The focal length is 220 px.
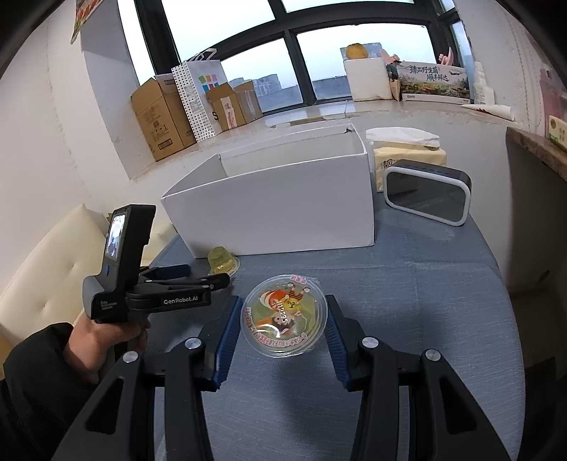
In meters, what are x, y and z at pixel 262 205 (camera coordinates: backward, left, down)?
(-0.251, 0.020, -0.047)

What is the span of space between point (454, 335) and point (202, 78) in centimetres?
111.9

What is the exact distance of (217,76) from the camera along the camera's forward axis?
801 millimetres

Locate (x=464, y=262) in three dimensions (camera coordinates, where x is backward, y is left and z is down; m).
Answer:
(-0.187, -0.216, 0.020)

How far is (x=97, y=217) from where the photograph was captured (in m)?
1.030

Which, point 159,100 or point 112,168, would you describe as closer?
point 159,100

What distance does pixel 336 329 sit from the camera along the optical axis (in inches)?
3.38

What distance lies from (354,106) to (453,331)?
0.642 meters

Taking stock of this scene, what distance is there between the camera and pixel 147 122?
758 mm

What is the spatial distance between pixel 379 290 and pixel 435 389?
17.0 centimetres

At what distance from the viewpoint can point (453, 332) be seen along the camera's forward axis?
0.139 meters

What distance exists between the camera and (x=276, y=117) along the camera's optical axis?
709 mm

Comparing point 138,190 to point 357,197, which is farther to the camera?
point 138,190

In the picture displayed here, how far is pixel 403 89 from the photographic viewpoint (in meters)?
0.520

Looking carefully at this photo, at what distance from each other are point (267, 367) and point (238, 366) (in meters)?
0.029

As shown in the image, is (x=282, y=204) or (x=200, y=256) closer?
(x=282, y=204)

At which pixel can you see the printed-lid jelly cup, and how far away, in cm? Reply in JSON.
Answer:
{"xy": [284, 318], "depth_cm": 10.4}

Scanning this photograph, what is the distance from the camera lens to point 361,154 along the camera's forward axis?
0.189 meters
